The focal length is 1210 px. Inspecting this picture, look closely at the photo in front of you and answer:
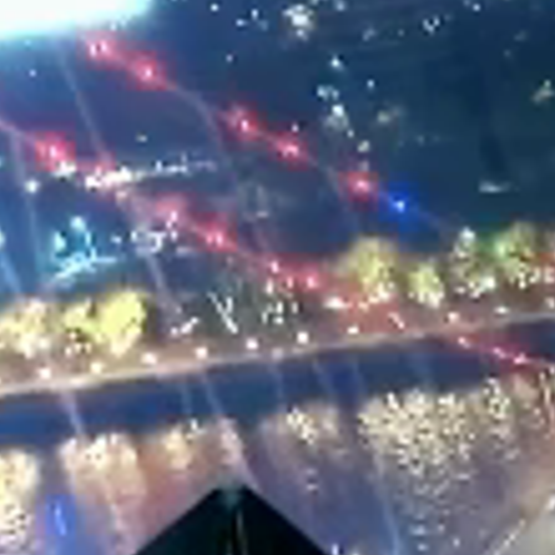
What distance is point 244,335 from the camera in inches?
16.97

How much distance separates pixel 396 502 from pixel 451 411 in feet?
0.142

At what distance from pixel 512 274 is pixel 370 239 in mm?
68

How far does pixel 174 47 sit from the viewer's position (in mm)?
435

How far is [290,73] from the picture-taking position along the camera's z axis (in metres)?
0.458

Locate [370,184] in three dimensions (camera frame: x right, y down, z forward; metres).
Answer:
(0.035, -0.035, 0.468)

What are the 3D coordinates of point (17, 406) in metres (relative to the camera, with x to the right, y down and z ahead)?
(-0.084, 0.042, 0.387)

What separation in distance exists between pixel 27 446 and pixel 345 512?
12.3 cm

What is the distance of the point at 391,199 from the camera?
1.546ft

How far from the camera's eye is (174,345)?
41.7 centimetres

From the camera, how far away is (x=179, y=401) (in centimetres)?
41.5

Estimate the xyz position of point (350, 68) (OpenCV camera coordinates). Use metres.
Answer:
(0.028, -0.080, 0.471)

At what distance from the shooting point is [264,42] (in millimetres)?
454

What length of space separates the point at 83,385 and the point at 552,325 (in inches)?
8.06

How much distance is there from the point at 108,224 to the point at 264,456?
0.099 metres

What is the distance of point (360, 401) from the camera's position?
45.1cm

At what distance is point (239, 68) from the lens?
17.61 inches

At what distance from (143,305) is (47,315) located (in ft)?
0.114
